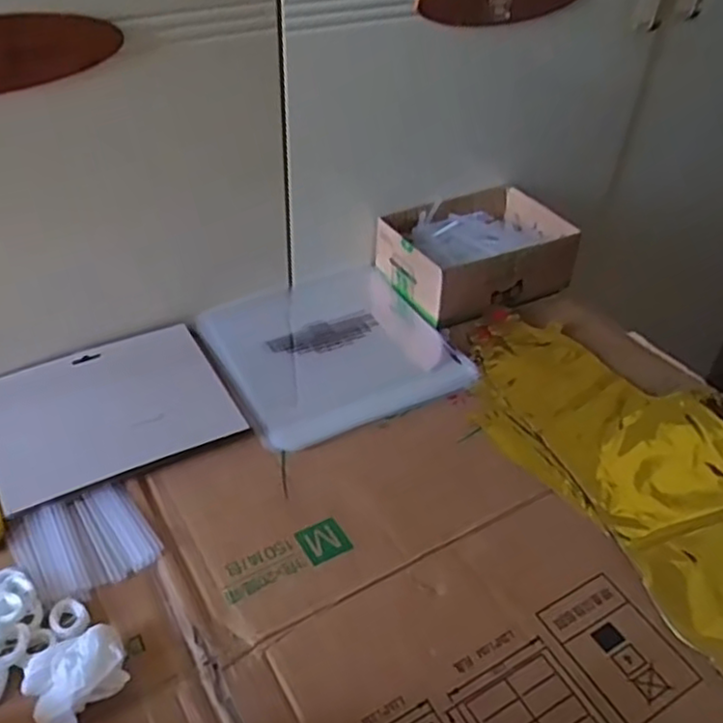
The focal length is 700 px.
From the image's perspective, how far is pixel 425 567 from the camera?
502mm

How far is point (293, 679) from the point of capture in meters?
0.436

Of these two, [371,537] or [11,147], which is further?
[11,147]

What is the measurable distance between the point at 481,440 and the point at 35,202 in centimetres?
47.4

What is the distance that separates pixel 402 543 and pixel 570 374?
0.271 metres

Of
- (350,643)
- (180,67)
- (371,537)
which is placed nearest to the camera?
(350,643)

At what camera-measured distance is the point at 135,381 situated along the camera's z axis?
634mm

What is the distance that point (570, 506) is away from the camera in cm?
54.8

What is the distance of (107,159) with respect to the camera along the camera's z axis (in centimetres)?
67.3

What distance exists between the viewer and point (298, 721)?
41.8 centimetres

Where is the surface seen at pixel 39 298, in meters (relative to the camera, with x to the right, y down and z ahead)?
(-0.315, -0.061, 0.684)

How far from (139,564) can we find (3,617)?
9.1 centimetres

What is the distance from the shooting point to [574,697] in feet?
1.445

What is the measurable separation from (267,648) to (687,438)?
39.7cm

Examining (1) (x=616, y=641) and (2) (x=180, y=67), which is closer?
(1) (x=616, y=641)

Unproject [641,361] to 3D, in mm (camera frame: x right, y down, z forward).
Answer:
(293, 0, 731)

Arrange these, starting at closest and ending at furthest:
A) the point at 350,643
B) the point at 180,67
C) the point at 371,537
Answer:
the point at 350,643 → the point at 371,537 → the point at 180,67

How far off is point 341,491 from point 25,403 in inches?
11.26

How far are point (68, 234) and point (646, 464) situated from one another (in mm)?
576

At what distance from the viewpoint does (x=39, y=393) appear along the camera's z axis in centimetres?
61.2

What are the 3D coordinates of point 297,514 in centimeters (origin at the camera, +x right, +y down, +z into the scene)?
(-4.9, 11.9, 53.7)

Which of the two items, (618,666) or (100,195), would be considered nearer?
(618,666)

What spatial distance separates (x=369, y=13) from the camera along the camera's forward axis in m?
0.675
